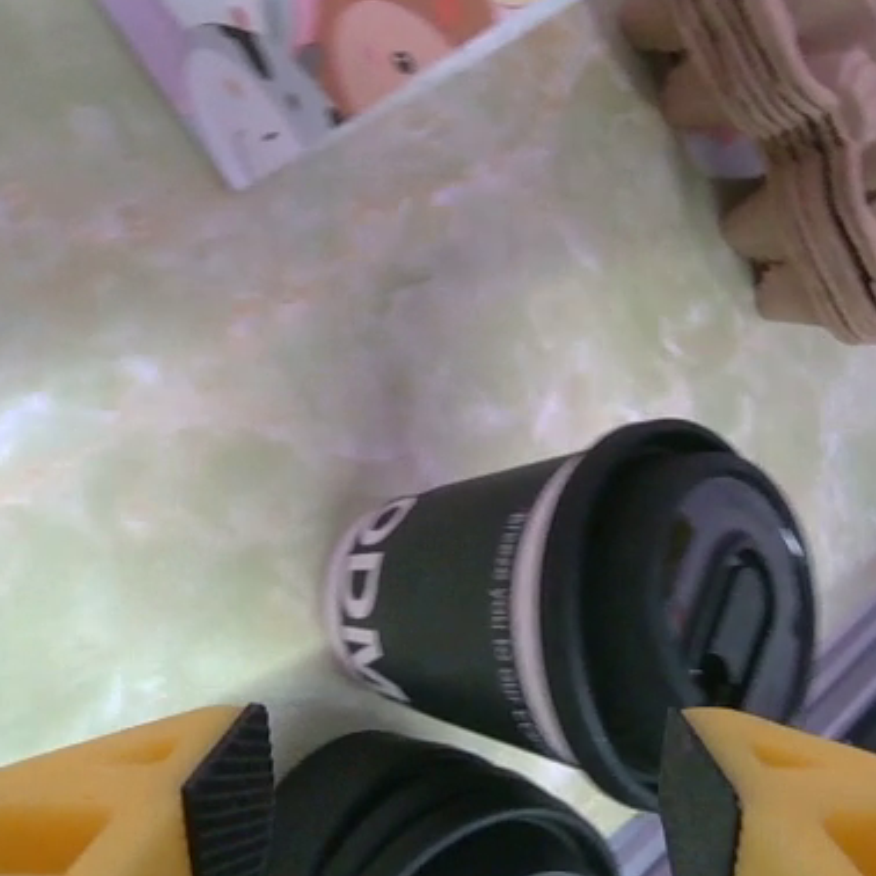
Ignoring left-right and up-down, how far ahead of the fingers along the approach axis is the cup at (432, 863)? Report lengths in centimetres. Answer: Depth-wise, along the approach, the cup at (432, 863) lies in front of the fingers by 6.4 cm.
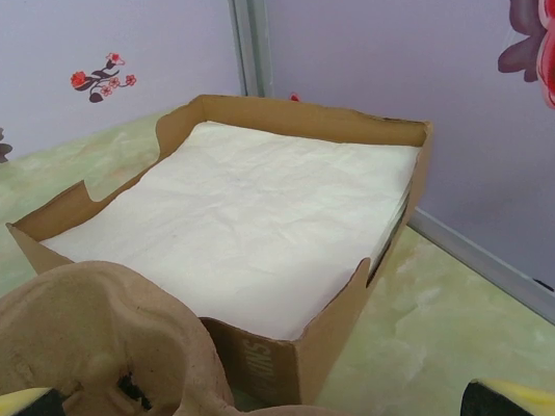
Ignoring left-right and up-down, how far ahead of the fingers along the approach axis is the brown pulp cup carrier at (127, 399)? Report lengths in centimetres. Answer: Depth-wise, along the approach, the brown pulp cup carrier at (127, 399) lies in front of the fingers by 5.4 cm.
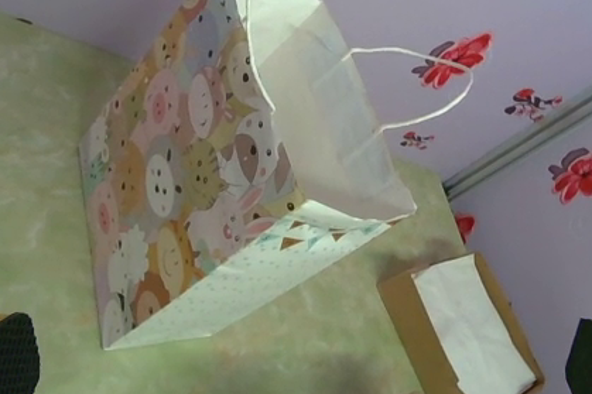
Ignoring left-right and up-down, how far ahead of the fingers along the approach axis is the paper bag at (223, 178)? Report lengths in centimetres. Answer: Depth-wise, along the approach, the paper bag at (223, 178) lies in front of the fingers by 24.1 cm.
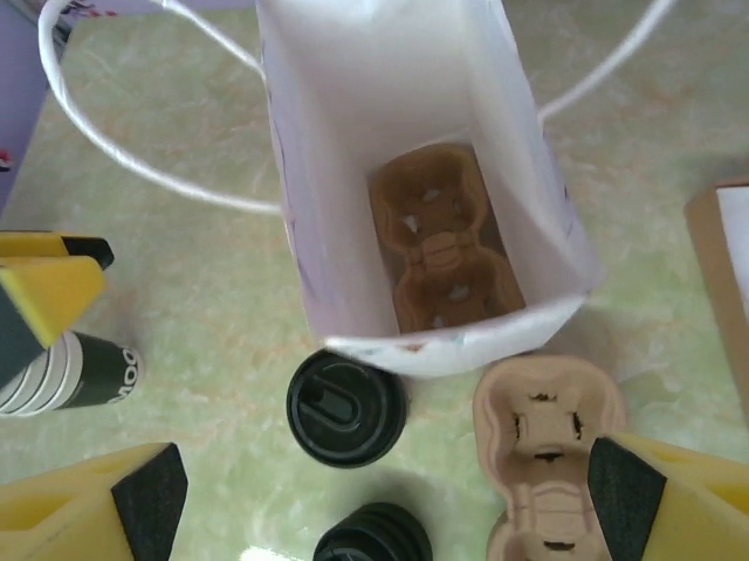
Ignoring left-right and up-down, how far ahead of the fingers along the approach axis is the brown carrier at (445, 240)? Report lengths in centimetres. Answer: Depth-wise, along the approach, the brown carrier at (445, 240) lies in front of the fingers by 32.4 cm.
